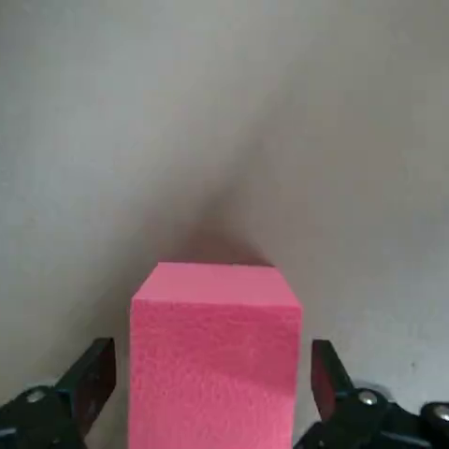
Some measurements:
(1) How far does the grainy red foam block at [215, 355] sit to either side of the jaws (centimetres)? Digits only. Use signs: + is right.
Solution: 0.3
